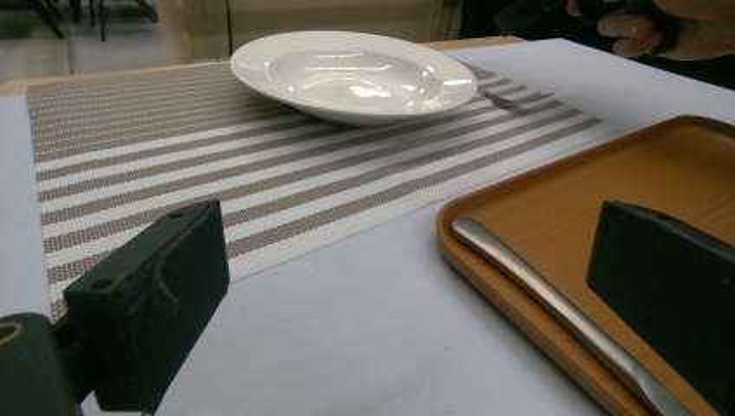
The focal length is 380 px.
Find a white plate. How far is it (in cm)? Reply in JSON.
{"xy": [357, 78], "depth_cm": 38.3}
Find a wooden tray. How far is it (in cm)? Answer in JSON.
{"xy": [663, 169], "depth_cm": 30.4}
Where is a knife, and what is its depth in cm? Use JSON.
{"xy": [470, 231], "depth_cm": 20.5}
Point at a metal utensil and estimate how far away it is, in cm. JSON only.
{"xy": [501, 101], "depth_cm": 39.5}
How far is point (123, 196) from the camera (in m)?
0.214
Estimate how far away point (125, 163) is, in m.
0.239
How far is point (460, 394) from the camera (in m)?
0.144
